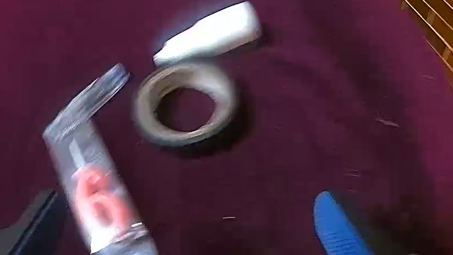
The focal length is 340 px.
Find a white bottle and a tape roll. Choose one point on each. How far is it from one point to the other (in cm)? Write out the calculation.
White bottle: at (235, 26), depth: about 21.2 cm
Tape roll: at (205, 78), depth: about 21.1 cm
Difference across the image: about 3.9 cm
Depth difference = 21.2 - 21.1 = 0.1 cm
Total distance = sqrt(difference across the image^2 + depth difference^2) = sqrt(3.9^2 + 0.1^2) = 3.9 cm
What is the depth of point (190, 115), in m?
0.210
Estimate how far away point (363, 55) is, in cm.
19.9
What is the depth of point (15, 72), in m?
0.272
